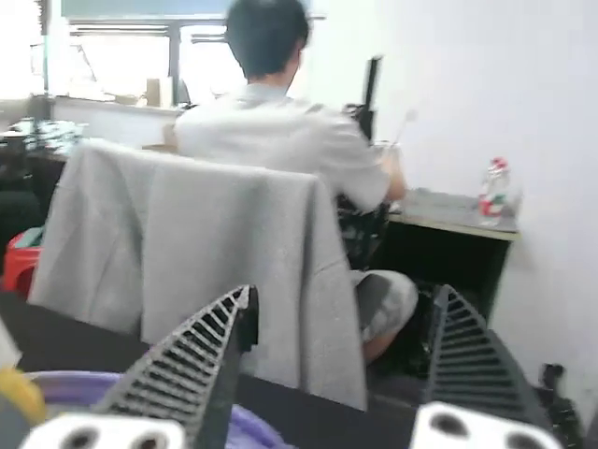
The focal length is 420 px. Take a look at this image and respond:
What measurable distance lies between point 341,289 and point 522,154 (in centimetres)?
126.9

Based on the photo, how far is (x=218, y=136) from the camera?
2.537 feet

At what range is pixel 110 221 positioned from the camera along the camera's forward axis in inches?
25.52

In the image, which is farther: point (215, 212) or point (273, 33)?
point (273, 33)

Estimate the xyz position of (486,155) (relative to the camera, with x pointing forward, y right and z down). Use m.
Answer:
(1.617, 0.689, -0.264)

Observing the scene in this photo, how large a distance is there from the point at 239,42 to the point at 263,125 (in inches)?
8.27

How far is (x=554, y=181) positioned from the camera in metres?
1.494

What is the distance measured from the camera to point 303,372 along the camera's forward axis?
1.837 ft

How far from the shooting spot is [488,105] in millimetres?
1580

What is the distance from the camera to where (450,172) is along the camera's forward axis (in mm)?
1696

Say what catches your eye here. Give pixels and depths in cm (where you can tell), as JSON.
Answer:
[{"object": "grey jacket", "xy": [188, 243], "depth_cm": 59.7}, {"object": "purple basin", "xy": [65, 385]}]

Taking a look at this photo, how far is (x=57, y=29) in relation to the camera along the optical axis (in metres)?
2.601

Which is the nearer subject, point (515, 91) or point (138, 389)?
point (138, 389)

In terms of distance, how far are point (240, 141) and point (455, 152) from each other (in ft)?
3.808

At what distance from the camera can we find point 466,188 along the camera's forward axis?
1.677m

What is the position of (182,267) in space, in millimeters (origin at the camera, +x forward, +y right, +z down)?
(600, -176, 61)

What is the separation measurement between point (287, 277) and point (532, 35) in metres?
1.416
